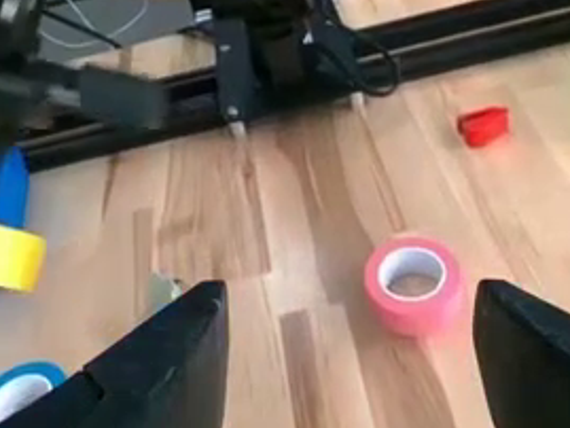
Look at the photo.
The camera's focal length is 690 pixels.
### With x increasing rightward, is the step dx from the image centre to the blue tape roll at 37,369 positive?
no

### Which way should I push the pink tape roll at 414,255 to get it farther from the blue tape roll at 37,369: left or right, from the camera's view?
right

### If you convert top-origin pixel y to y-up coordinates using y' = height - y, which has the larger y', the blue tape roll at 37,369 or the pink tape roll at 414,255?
the pink tape roll

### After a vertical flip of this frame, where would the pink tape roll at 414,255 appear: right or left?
right

